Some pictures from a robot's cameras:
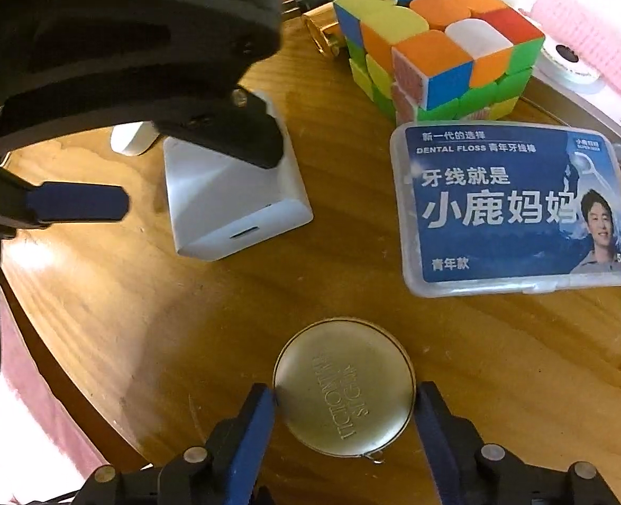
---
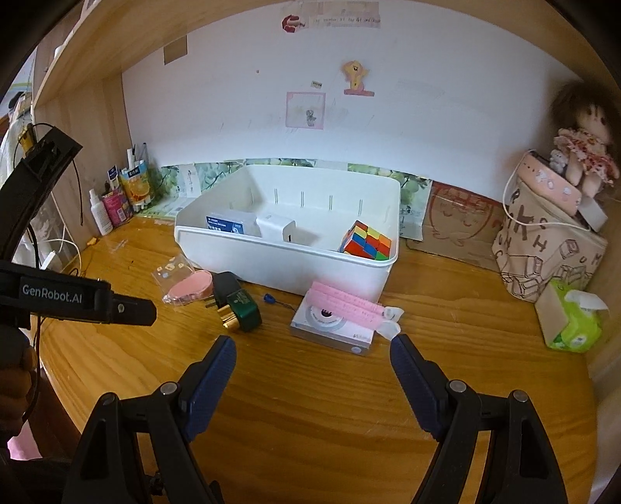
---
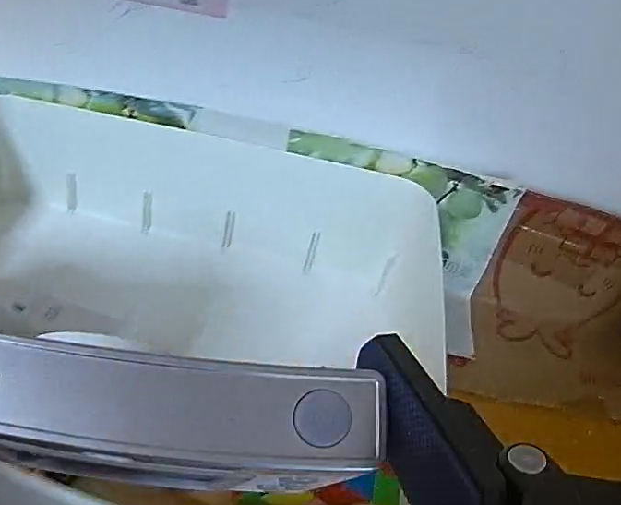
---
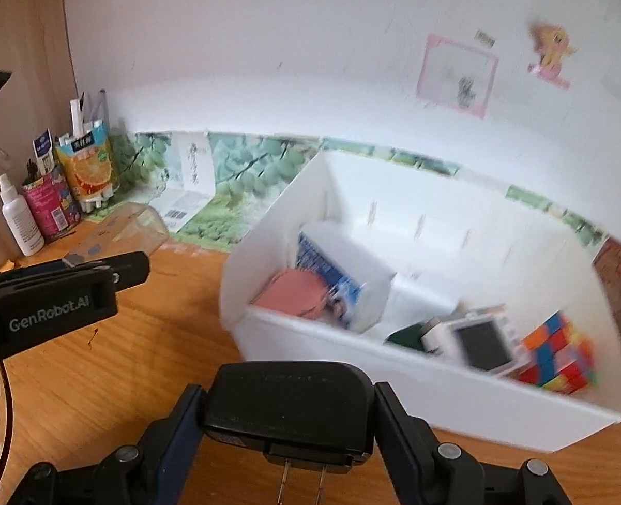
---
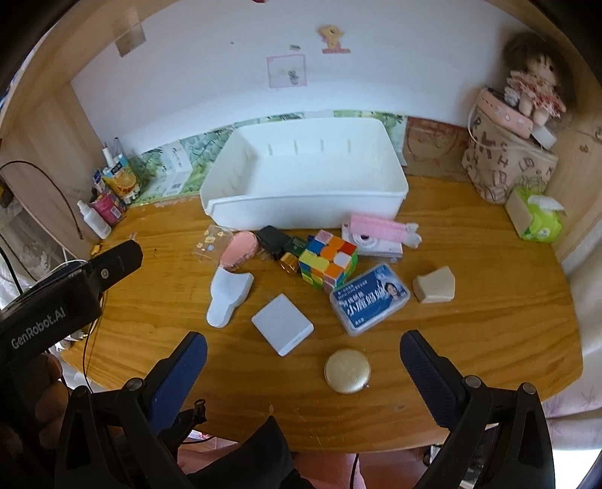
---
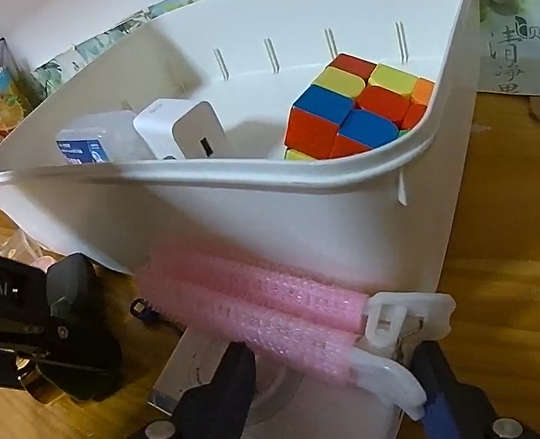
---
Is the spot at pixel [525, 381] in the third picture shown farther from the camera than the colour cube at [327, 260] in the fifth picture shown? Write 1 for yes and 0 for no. 1
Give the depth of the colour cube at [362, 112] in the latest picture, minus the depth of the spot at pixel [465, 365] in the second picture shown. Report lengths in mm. -93
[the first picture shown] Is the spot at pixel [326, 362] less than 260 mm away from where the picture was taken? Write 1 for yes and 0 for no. 1
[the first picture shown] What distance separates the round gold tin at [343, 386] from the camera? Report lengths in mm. 107
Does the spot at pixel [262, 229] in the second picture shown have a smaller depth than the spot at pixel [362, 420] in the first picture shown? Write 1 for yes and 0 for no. 0
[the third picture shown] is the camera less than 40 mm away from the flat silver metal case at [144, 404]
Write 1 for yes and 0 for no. 0
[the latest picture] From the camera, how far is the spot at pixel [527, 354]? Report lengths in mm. 116
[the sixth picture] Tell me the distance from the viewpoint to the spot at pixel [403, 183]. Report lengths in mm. 84
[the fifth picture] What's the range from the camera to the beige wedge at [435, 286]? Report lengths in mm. 275
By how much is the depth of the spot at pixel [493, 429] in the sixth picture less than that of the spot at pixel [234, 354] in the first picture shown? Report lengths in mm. 72
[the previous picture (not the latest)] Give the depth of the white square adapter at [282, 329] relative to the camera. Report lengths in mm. 267
